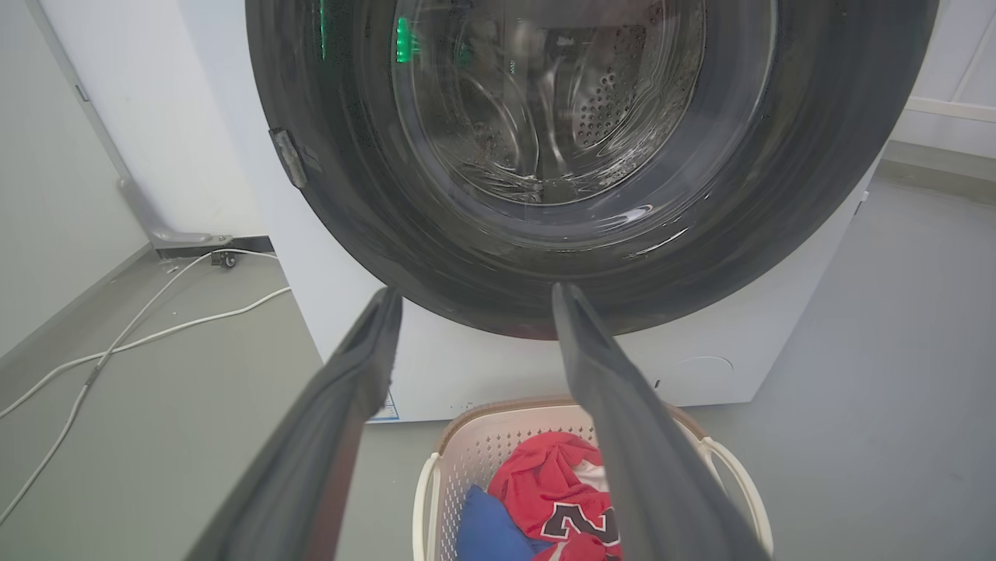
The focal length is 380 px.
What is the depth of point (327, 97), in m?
0.289
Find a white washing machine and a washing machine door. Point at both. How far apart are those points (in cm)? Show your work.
White washing machine: pixel (482, 367), depth ≈ 49.9 cm
Washing machine door: pixel (499, 264), depth ≈ 37.8 cm
Offset across the image ≈ 13.4 cm
Depth offset = 49.9 − 37.8 = 12.1 cm
Distance = √(offset across the image² + depth offset²) = √(13.4² + 12.1²) = 18.1 cm
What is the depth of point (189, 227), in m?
1.017
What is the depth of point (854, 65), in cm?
26.4
